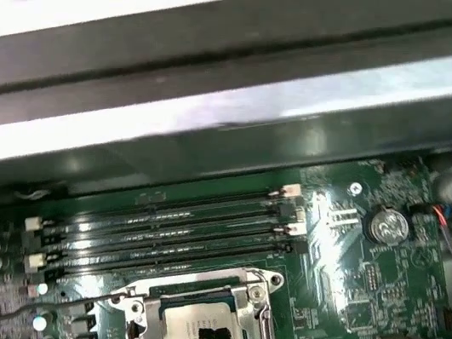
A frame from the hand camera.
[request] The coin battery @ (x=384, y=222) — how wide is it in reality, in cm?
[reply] 2.2 cm
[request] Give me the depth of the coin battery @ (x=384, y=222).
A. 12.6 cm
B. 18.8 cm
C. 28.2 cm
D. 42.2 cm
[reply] B.
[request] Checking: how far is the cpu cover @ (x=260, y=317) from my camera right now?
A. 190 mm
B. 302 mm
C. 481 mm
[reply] A.
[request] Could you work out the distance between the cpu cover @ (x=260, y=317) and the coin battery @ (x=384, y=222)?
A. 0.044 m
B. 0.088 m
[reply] B.
